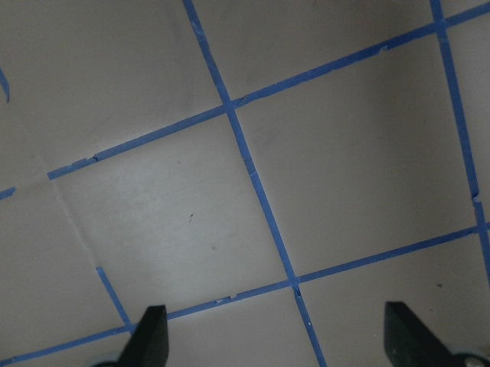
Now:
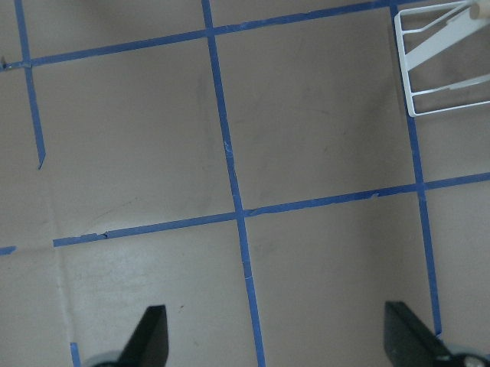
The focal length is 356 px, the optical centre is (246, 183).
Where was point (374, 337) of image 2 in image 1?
[402, 211]
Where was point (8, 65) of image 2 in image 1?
out of view
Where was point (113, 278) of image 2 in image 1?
[116, 200]
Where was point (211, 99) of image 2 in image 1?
out of view
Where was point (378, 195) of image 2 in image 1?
[387, 48]
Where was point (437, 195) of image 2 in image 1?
[463, 31]
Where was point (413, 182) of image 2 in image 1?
[431, 21]
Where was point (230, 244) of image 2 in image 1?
[225, 141]
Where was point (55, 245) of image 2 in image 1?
[50, 178]
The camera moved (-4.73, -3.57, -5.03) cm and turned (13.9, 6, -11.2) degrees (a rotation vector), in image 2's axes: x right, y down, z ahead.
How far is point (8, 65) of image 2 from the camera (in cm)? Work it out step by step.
Match in image 1: out of view, so can't triangulate
Depth ≈ 46.0 cm
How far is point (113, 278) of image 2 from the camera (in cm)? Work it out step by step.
Match in image 1: (116, 200)
Lens distortion: small
Corrected for the turn = (116, 200) rotated by (-13.9, -6, 11.2) degrees = (57, 260)
Disparity in x = 57 - 113 = -56 px
Pixels from centre = 57 - 246 = -189 px
Depth = (focal length × move right - pixels from centre × move ahead) / disparity = (356 × (-4.73) - (-189) × (-5.03)) / (-56) = (-1683.88 - 950.67) / (-56) = -2634.55 / (-56) = 47.0 cm
